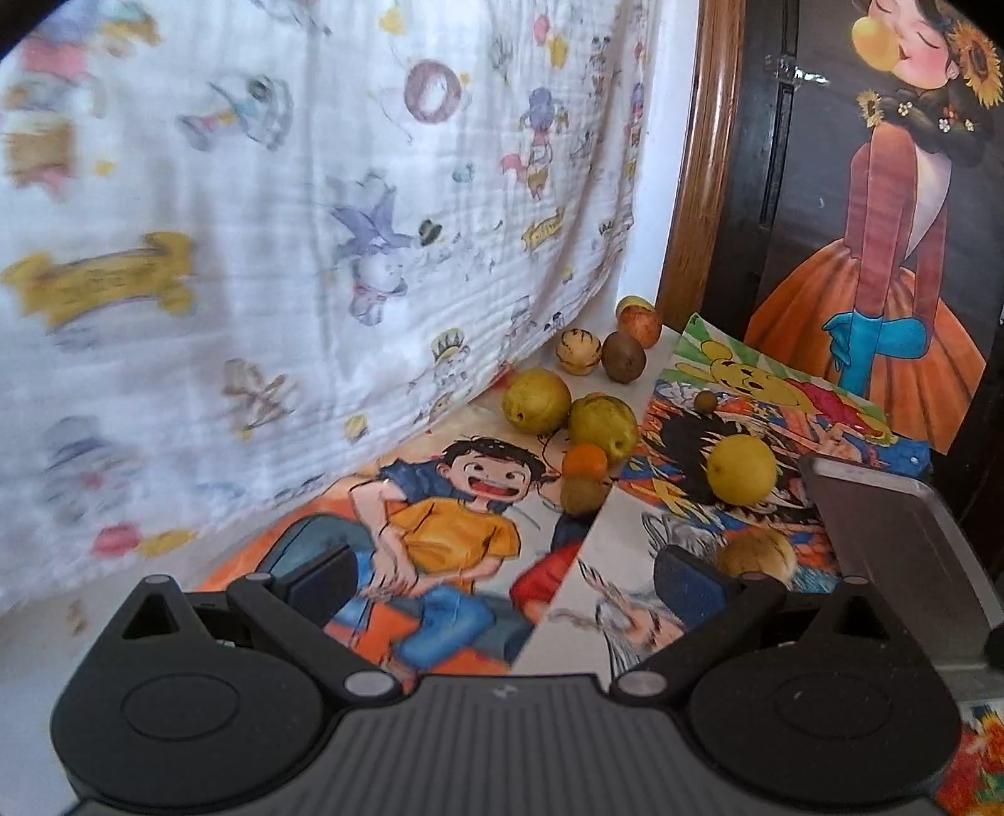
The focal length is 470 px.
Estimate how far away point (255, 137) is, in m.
0.126
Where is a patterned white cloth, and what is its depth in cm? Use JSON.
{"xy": [287, 228], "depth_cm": 15.7}
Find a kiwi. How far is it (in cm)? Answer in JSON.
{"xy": [622, 358], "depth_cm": 49.9}
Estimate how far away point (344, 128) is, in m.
0.156
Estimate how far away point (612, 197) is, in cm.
46.1
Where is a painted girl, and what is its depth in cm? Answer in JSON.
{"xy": [863, 321], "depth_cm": 72.7}
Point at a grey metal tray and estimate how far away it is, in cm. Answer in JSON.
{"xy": [894, 533], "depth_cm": 31.9}
